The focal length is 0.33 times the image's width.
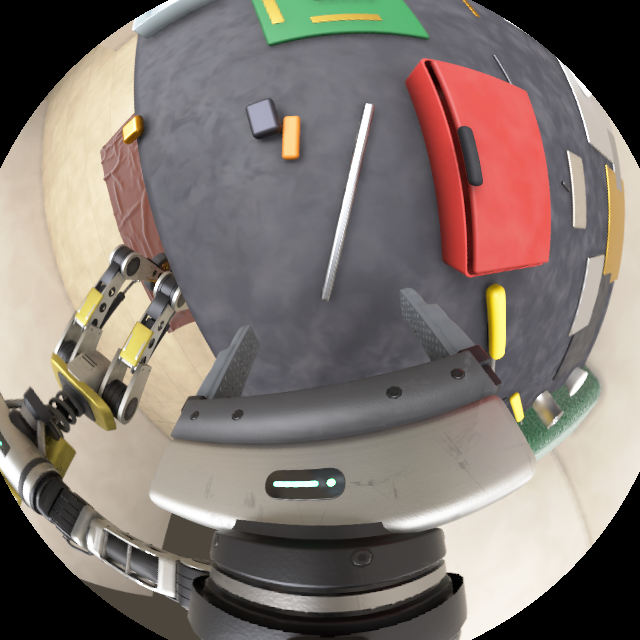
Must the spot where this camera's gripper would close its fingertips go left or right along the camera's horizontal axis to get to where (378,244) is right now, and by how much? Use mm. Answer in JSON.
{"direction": "right", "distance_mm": 56}

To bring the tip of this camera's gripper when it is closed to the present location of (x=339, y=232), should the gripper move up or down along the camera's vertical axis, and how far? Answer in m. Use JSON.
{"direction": "up", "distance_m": 0.083}

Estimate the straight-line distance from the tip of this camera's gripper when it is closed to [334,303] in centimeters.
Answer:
8.7

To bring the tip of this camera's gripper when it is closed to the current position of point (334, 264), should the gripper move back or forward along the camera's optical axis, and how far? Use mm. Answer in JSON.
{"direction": "forward", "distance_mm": 54}

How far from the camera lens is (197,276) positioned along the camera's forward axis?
0.723 feet

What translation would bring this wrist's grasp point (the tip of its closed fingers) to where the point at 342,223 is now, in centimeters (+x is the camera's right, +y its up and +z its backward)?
(1.7, 9.1, -3.4)

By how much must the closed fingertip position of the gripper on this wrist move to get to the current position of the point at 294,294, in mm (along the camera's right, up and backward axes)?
(-32, 27, -79)

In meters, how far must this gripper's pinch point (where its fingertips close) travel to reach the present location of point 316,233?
0.097

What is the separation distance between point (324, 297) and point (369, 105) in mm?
209

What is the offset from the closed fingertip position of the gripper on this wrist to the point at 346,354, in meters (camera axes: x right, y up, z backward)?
(0.030, -0.045, -0.119)

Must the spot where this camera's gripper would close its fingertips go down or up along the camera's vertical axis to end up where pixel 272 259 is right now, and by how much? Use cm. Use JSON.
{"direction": "up", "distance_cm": 6.3}

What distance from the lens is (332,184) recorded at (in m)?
0.175

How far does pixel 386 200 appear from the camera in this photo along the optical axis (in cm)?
18.1

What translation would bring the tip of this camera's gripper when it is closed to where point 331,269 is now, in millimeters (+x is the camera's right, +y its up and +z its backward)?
(8, 50, -57)

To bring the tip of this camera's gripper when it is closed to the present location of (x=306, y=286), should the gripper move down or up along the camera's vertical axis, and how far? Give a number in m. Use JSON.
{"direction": "up", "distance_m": 0.035}

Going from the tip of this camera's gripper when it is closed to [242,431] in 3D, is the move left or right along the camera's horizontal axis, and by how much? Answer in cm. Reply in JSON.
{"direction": "left", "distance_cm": 2.8}

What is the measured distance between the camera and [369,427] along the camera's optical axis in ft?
0.159

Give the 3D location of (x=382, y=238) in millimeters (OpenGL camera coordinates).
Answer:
(64, 83, -200)
